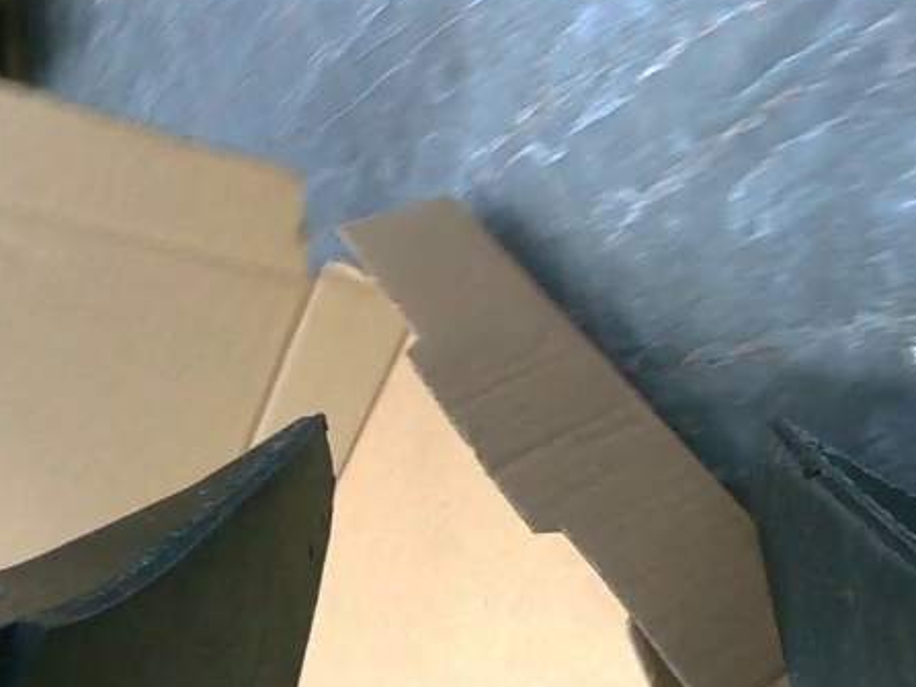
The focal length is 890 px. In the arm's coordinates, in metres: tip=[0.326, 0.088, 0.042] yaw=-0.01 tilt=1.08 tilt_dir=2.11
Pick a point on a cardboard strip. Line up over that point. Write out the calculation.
Cardboard strip: at (599, 476)
Going straight down, the gripper lands at: (633, 420)
Error right in the picture: about 0.000 m
Error up in the picture: about -0.010 m
Picture right, in the arm's axes = (cos(yaw), sin(yaw)) = (cos(-0.01), sin(-0.01)) = (1.000, -0.010)
Picture up, in the arm's axes = (-sin(yaw), cos(yaw)) = (0.010, 1.000)
Move = error right * picture right + error up * picture up = 0.000 * (1.000, -0.010) + (-0.010) * (0.010, 1.000) = (0.000, -0.010) m
New position = tip + move = (0.326, 0.088) + (0.000, -0.010) = (0.326, 0.078) m
Length of the move = sqrt(0.000^2 + (-0.010)^2) = 0.010 m
Lined up to begin with (within 0.02 m)? 0.010 < 0.02, so yes
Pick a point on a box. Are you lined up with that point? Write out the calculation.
Box: at (13, 322)
Going straight down, the gripper lands at: (633, 420)
Error right in the picture: about -0.114 m
Error up in the picture: about 0.018 m
Picture right, in the arm's axes = (cos(yaw), sin(yaw)) = (cos(-0.01), sin(-0.01)) = (1.000, -0.010)
Picture up, in the arm's axes = (-sin(yaw), cos(yaw)) = (0.010, 1.000)
Move = error right * picture right + error up * picture up = -0.114 * (1.000, -0.010) + 0.018 * (0.010, 1.000) = (-0.114, 0.019) m
New position = tip + move = (0.326, 0.088) + (-0.114, 0.019) = (0.212, 0.107) m
Length of the move = sqrt((-0.114)^2 + 0.019^2) = 0.116 m
Lined up (within 0.02 m)? 0.116 >= 0.02, so no
